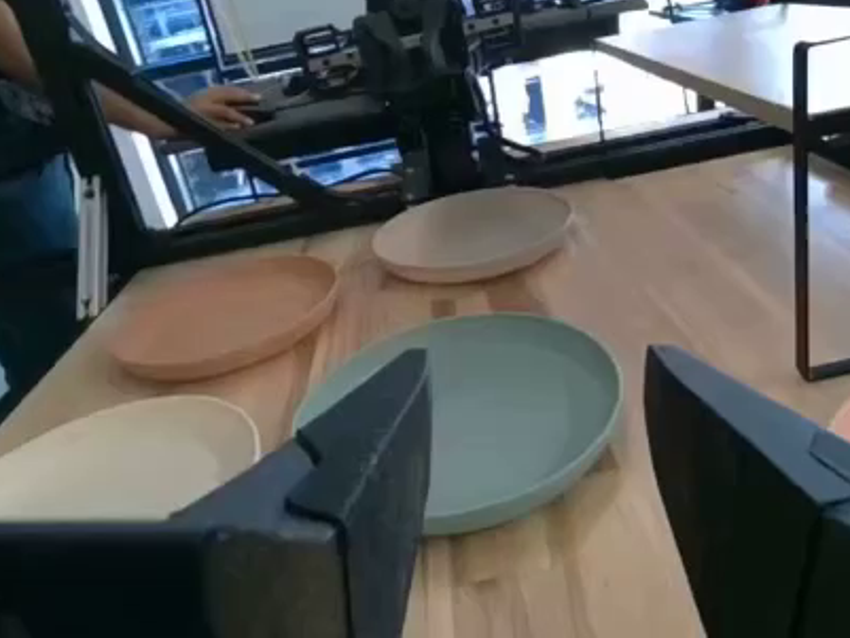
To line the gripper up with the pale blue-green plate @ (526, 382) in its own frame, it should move 2.1 cm right and 16.2 cm down.
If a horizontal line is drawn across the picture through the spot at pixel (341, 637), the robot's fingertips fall above it.
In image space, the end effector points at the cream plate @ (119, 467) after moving down.
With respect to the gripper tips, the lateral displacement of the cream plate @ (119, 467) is 22.4 cm left.
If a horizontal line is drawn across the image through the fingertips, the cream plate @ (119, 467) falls below it.
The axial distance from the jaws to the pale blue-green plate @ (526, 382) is 26.8 cm.
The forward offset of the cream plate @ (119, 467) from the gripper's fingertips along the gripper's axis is 24.3 cm.
